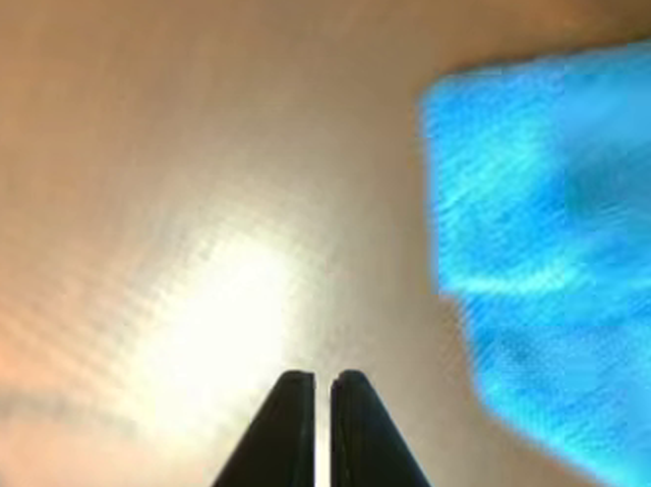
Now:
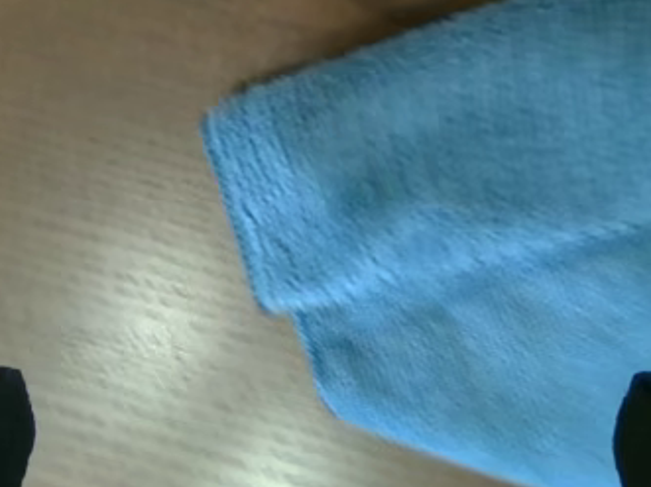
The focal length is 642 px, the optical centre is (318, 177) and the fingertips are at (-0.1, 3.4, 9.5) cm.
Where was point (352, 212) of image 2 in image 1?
[551, 205]
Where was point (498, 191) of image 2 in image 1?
out of view
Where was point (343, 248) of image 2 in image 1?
[534, 238]
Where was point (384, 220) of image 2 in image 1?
[583, 218]
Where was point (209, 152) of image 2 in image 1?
[420, 123]
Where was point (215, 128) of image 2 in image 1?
[430, 103]
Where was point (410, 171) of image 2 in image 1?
[619, 177]
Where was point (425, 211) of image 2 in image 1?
[628, 217]
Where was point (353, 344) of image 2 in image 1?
[519, 338]
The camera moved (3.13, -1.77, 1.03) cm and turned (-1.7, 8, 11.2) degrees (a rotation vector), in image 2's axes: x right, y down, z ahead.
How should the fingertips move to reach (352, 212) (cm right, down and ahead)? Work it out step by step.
In image 1: (551, 205)
Lens distortion: small
Corrected for the turn = (551, 205) rotated by (1.7, -8, -11.2) degrees = (454, 150)
Parallax in x = 454 - 352 = 102 px
Pixels from centre = 454 - 318 = 136 px
Depth = (focal length × move right - pixels from centre × move ahead) / parallax = (642 × 3.13 - 136 × 1.03) / 102 = (2009.46 - 140.08) / 102 = 1869.38 / 102 = 18.3 cm
Right of the camera = (x - centre x) × depth / focal length = (352 - 318) × 18.3 / 642 = 1.0 cm
Down from the camera = (y - centre y) × depth / focal length = (212 - 177) × 18.3 / 642 = 1.0 cm
From the fingertips = (right, down, depth) - fingertips = (1.0, 1.0, 18.3) - (-0.1, 3.4, 9.5) = (1.1, -2.4, 8.8) cm
Between the fingers? no
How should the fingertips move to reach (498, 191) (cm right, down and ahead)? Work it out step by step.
In image 1: out of view, so can't triangulate
Depth ≈ 17.7 cm
Right of the camera = (x - centre x) × depth / focal length = (498 - 318) × 17.7 / 642 = 5.0 cm
Down from the camera = (y - centre y) × depth / focal length = (191 - 177) × 17.7 / 642 = 0.4 cm
From the fingertips = (right, down, depth) - fingertips = (5.0, 0.4, 17.7) - (-0.1, 3.4, 9.5) = (5.1, -3.0, 8.2) cm
Between the fingers? no
